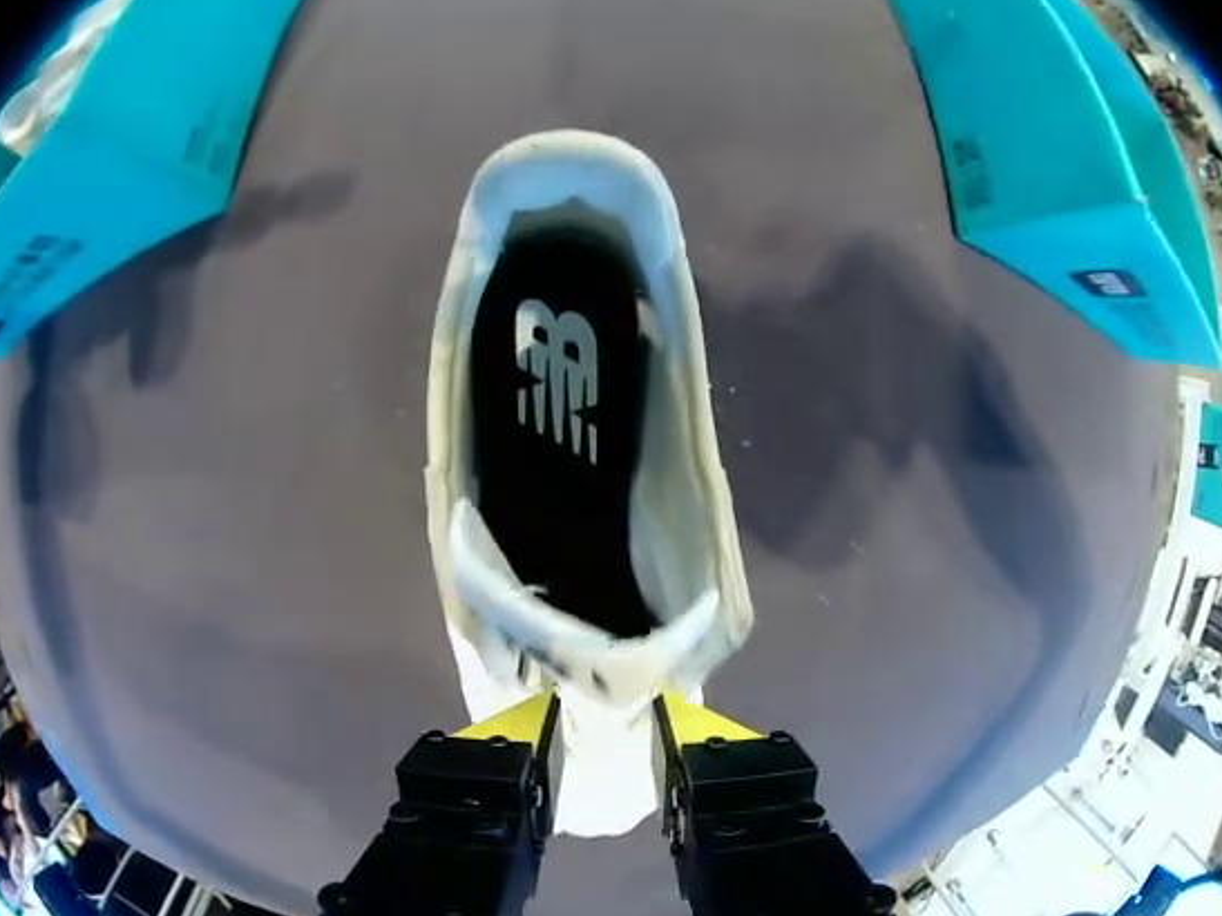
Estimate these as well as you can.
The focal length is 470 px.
The span of the shoe @ (590, 316) from edge to edge is 7 centimeters.
The shoe @ (590, 316) appears at a camera distance of 15 centimeters.
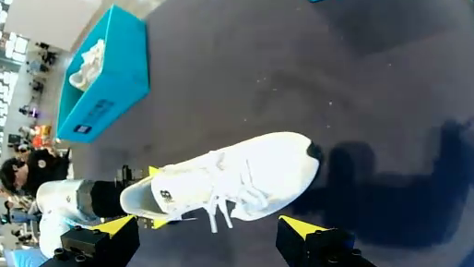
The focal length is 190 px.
The span of the thin tongue @ (186, 189) from edge to edge is 5 centimeters.
The shoe @ (260, 173) appears at a camera distance of 21 centimeters.
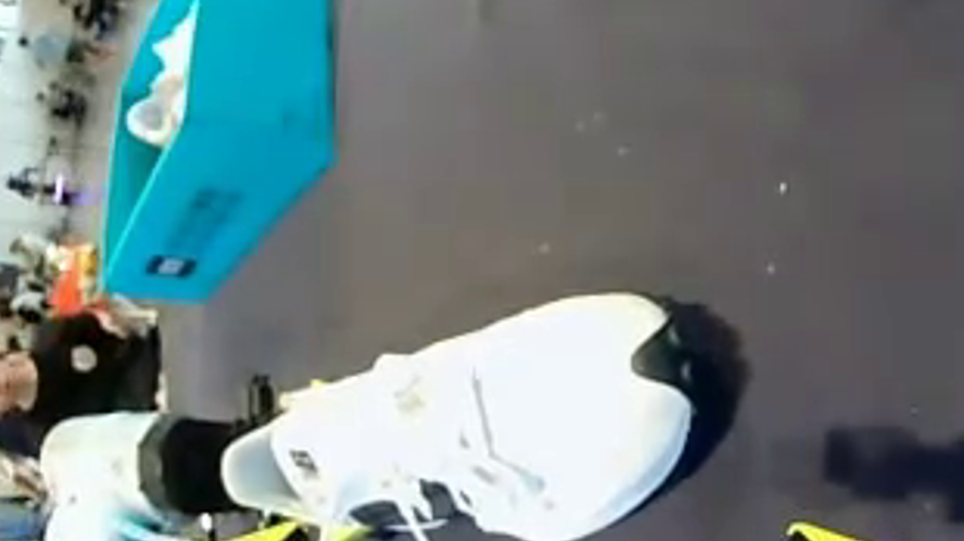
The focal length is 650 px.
The shoe @ (530, 427) appears at a camera distance of 26 centimeters.
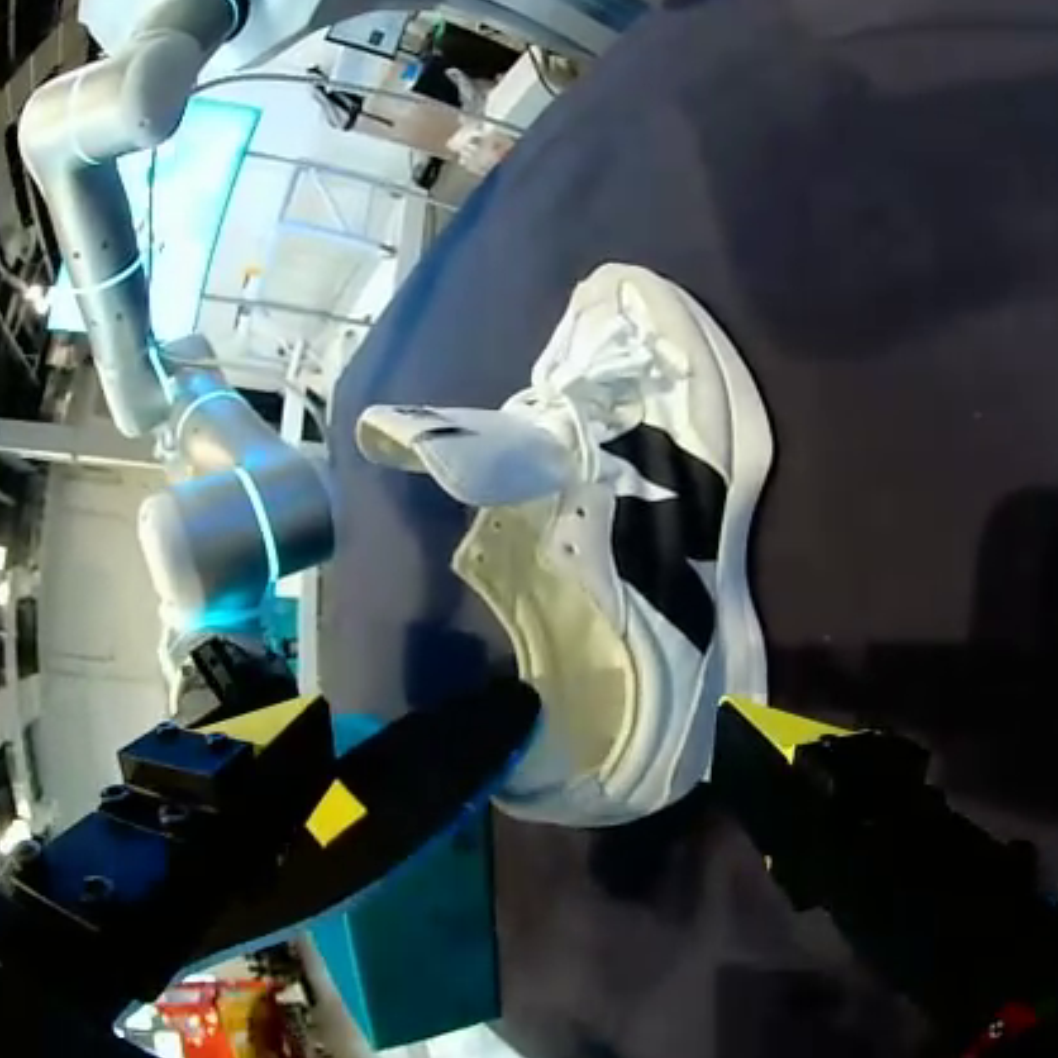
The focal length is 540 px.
The thin tongue @ (492, 459) appears at a camera distance of 19 centimeters.
